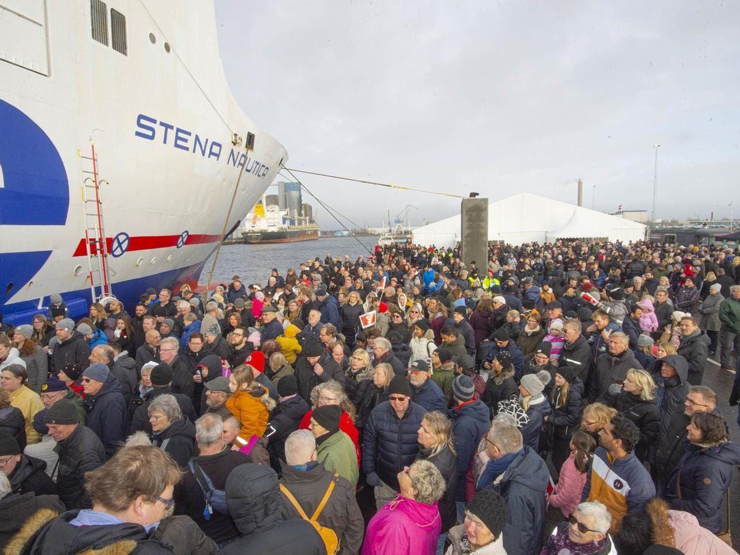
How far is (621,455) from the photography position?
2719mm

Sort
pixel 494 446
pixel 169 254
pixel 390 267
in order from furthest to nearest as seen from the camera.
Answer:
pixel 390 267 → pixel 169 254 → pixel 494 446

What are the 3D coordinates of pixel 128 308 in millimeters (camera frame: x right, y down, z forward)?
(-6131, 782, 10430)

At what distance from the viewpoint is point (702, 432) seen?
2662mm

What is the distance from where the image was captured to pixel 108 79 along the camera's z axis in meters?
7.97

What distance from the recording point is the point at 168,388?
4.06 metres

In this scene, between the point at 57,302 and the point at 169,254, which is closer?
the point at 57,302

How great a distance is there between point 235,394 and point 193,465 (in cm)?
107

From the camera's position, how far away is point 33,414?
3782 millimetres

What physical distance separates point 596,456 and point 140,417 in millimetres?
3616

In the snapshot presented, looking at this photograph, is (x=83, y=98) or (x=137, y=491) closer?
(x=137, y=491)

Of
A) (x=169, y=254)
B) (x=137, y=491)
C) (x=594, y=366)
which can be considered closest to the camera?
(x=137, y=491)

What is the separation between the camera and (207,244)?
12.9 meters

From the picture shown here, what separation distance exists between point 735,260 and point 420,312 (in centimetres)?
1192

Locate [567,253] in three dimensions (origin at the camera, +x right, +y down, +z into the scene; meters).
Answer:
(8.64, -1.03, 18.16)

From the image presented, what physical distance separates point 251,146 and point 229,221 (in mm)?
2605

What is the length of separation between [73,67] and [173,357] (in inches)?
247

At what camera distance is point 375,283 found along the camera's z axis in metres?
9.84

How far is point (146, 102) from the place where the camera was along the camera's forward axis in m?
8.81

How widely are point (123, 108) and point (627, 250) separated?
22.8m

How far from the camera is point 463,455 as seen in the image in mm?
3360

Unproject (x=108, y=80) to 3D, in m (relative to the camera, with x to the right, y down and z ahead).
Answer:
(-5.07, -3.82, 7.98)
